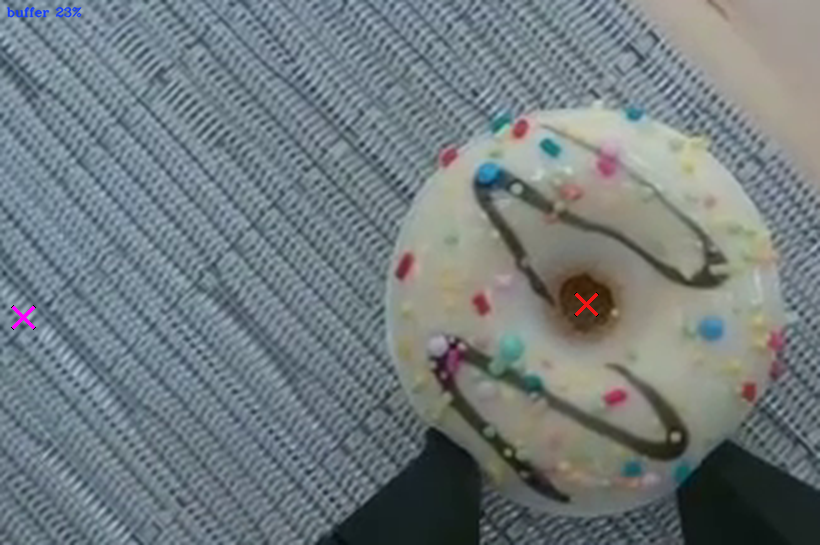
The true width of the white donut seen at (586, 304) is 49 mm.
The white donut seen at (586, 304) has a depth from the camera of 100 mm.
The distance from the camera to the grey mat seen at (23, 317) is 117 mm.
